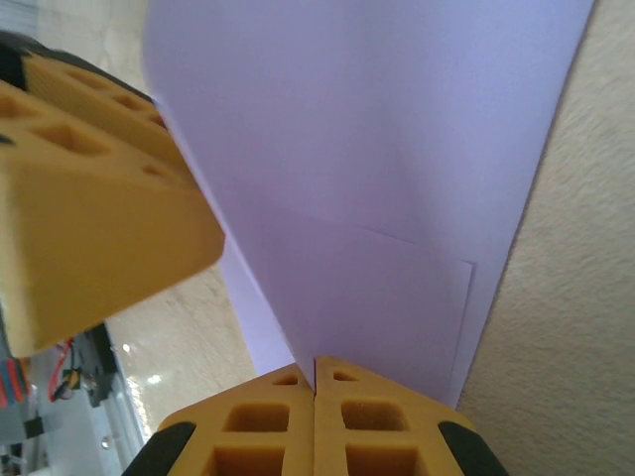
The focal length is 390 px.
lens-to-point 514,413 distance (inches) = 3
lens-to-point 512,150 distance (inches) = 3
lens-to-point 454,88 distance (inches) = 3
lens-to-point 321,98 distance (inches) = 4
